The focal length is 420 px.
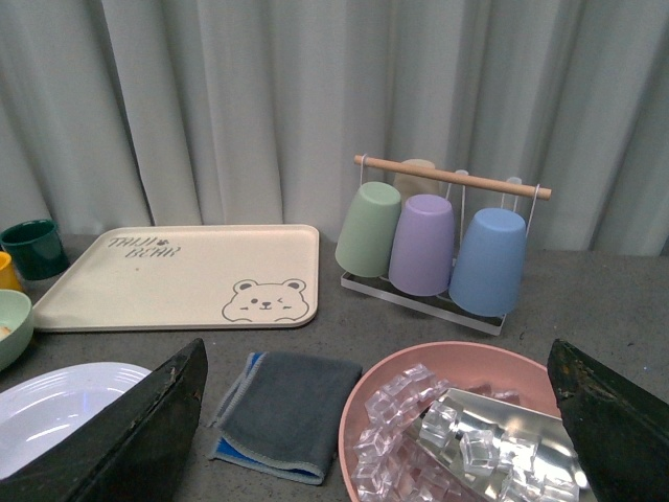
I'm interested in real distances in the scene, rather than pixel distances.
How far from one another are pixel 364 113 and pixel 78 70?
41.9cm

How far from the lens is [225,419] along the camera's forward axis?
0.40 meters

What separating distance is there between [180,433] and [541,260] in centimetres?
70.6

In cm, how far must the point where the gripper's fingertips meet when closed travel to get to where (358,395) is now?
24.2

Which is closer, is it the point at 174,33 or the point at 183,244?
the point at 174,33

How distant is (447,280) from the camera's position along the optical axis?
0.51m

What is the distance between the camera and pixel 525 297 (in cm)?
59.5

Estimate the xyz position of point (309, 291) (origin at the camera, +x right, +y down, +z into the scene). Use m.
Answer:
(-0.036, 0.050, 0.600)

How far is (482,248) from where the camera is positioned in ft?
1.46

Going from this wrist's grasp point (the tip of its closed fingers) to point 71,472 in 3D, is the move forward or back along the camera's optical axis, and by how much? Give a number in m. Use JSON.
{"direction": "back", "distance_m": 0.039}

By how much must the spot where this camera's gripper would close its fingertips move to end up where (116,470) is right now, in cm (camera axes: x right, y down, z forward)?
(-4.3, 1.2, -3.5)

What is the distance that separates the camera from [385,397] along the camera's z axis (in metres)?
0.34

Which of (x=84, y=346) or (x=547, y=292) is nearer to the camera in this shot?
(x=84, y=346)

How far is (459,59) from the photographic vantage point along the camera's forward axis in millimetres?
574

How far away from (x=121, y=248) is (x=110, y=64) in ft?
0.95

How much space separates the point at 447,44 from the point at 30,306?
62.9 centimetres

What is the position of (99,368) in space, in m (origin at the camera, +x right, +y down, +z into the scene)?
(-0.247, 0.118, 0.433)

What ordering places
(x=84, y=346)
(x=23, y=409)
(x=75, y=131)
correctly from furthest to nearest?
(x=75, y=131)
(x=84, y=346)
(x=23, y=409)

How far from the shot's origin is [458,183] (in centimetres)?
53.0

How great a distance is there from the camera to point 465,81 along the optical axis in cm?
60.4

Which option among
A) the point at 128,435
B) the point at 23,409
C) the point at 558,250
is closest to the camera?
the point at 128,435

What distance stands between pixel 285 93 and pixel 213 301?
329 millimetres

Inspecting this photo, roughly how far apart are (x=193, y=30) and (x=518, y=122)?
1.611ft

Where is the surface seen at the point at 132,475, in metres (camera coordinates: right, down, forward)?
(-0.034, 0.037, 0.070)

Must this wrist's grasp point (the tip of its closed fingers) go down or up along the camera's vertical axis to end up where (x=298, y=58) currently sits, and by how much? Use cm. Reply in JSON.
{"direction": "up", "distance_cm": 30.8}

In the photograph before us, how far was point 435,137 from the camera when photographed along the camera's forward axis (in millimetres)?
638

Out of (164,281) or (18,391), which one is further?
(164,281)
